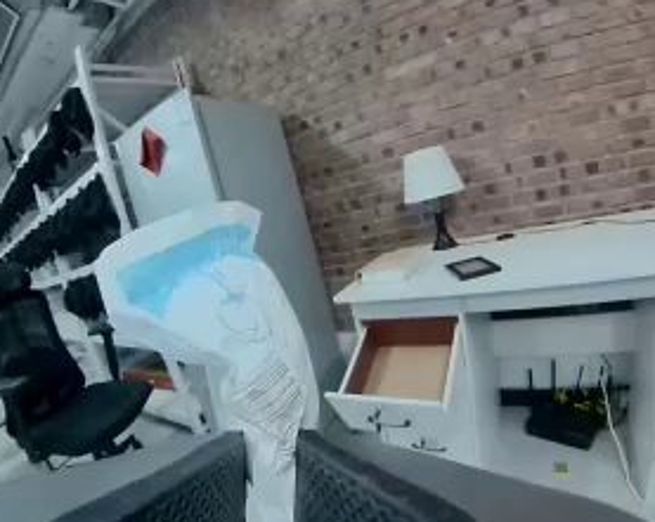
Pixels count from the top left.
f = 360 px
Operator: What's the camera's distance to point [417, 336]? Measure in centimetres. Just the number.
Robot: 105.7
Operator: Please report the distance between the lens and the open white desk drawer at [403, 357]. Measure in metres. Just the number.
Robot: 1.067
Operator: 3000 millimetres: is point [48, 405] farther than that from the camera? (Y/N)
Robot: N
